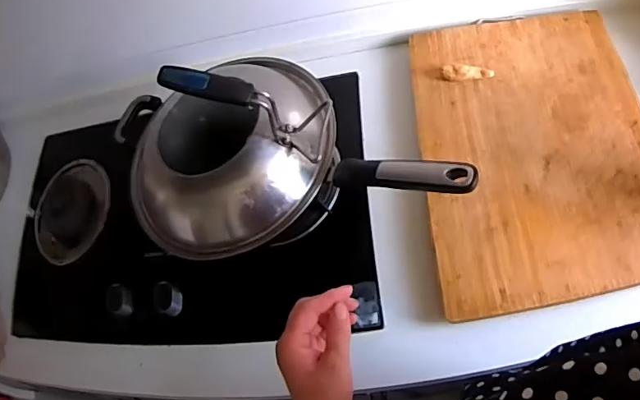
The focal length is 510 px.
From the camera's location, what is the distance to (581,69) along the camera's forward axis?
0.700 m

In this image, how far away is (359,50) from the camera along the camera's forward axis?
2.870ft

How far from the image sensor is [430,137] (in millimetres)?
724

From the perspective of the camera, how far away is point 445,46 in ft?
2.600

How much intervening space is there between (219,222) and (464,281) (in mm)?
322

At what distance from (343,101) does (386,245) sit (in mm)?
291

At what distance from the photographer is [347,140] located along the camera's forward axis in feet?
2.717

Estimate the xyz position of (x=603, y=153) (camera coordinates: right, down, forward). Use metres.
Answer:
(0.400, -0.058, 0.633)

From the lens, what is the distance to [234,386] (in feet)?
2.335

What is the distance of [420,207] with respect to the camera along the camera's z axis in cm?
71.0

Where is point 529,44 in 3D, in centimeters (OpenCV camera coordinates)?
(33.8, -25.4, 74.5)

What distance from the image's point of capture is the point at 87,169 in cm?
93.2

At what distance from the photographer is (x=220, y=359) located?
70.0 cm

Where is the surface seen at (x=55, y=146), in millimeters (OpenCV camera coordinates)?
(-600, -79, 1006)
